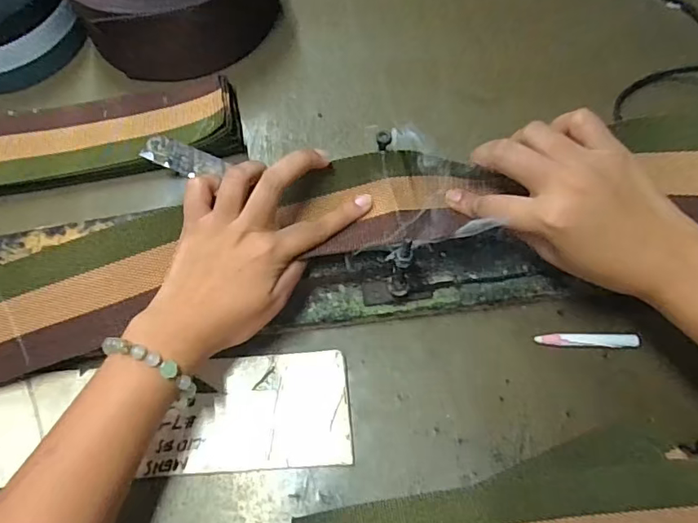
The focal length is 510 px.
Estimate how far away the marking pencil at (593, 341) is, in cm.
36.2
